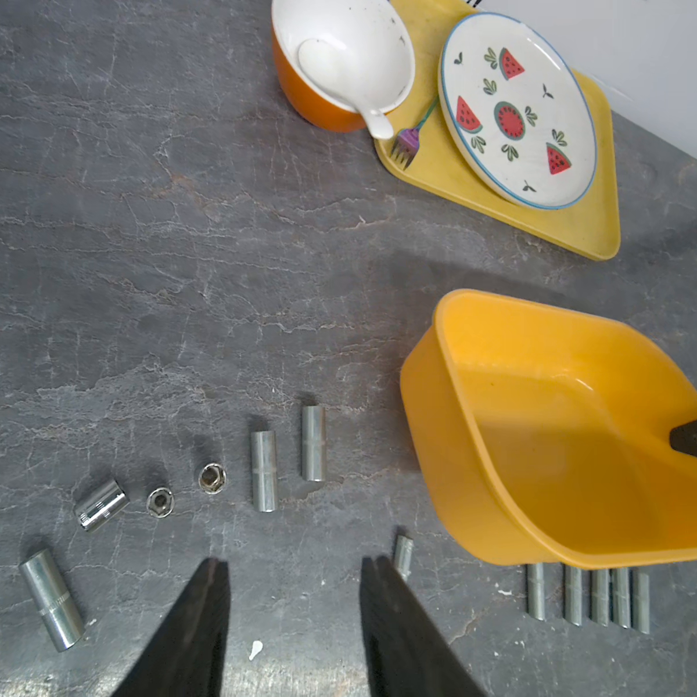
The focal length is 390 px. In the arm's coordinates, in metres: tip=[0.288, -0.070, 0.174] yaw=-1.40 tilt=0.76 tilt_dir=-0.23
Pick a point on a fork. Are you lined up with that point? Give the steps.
Fork: pixel (407, 141)
Going straight down, the gripper lands at: (202, 495)
Gap right in the picture ≈ 0.167 m
Gap up in the picture ≈ 0.281 m
Picture right, in the arm's axes = (cos(yaw), sin(yaw)) = (cos(-1.40), sin(-1.40)) = (0.170, -0.985)
Picture up, in the arm's axes = (-sin(yaw), cos(yaw)) = (0.985, 0.170)
Move = gap right * picture right + gap up * picture up = 0.167 * (0.170, -0.985) + 0.281 * (0.985, 0.170) = (0.305, -0.117) m
Target = tip + move = (0.288, -0.070) + (0.305, -0.117) = (0.593, -0.187) m
Length of the move = sqrt(0.305^2 + (-0.117)^2) = 0.327 m
Lined up (within 0.02 m)? 0.327 >= 0.02, so no
